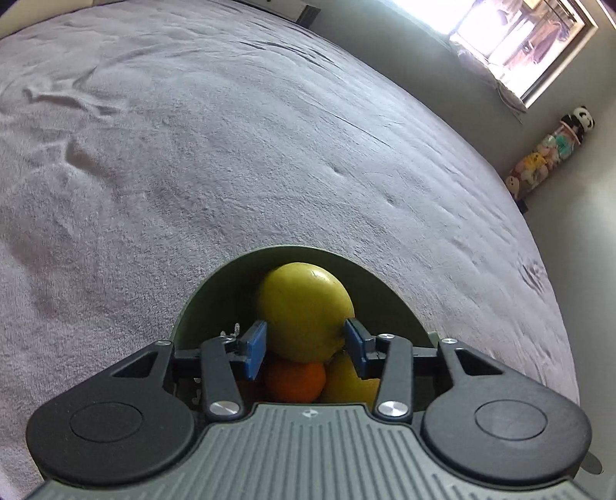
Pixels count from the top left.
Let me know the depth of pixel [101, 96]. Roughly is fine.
Pixel [101, 96] sits about 26 cm away.
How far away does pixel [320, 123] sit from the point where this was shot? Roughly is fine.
Pixel [320, 123] sits about 49 cm away.
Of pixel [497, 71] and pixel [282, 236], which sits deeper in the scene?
It's pixel [497, 71].
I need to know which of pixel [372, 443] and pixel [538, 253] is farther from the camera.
I think pixel [538, 253].
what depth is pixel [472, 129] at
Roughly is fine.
184 cm from the camera.
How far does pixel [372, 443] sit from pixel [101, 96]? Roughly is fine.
They're about 44 cm apart.
